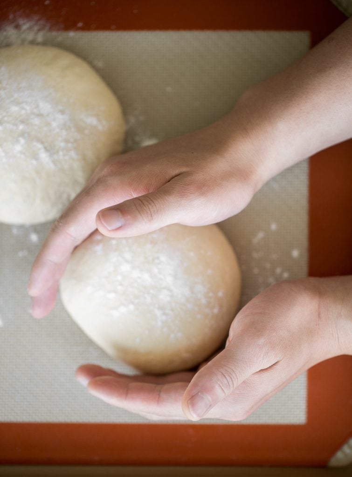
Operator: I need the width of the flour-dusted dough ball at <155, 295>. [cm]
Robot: 12.5 cm
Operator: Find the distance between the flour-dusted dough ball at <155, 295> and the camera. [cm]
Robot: 45.0 cm
